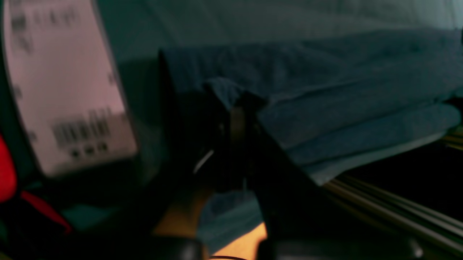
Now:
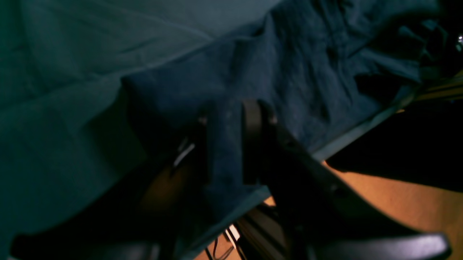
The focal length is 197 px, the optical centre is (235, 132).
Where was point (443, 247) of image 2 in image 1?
on the gripper
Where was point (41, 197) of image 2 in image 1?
[309, 82]
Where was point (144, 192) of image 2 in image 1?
on the gripper
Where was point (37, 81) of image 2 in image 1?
out of view
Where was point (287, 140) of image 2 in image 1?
on the gripper
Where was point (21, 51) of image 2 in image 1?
out of view
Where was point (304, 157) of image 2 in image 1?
on the gripper
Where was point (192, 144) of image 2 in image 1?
on the gripper
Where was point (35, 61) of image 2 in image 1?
out of view
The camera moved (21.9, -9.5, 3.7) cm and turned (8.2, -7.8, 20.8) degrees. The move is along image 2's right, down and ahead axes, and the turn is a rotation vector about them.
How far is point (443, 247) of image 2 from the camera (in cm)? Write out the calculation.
In image 1: it moves with the camera, so can't triangulate
Estimated depth: about 4.4 cm
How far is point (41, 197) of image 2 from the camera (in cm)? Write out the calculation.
In image 1: (309, 82)
Lens distortion: small
With the camera's turn undone = (309, 82) rotated by (-8.2, 7.8, -20.8) degrees = (319, 81)
Parallax in x = 319 - 41 = 278 px
Pixels from centre = 319 - 235 = 84 px
Depth = (focal length * move right - pixels from centre * move ahead) / parallax = (197 * 21.9 - 84 * 3.7) / 278 = (4314.3 - 310.8) / 278 = 4003.5 / 278 = 14.4 cm
